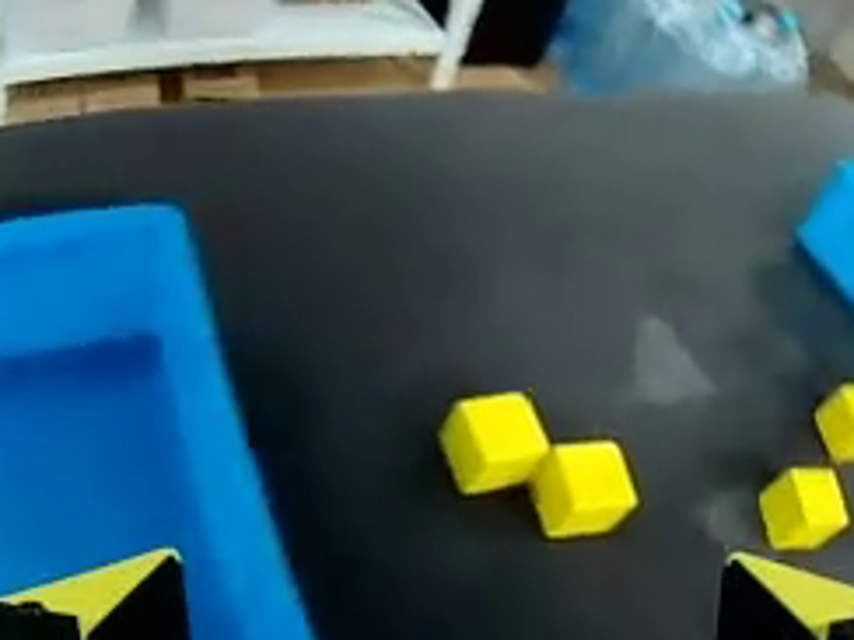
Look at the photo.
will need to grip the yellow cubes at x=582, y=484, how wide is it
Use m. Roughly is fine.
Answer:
0.04
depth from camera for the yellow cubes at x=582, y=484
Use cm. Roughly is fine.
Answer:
30
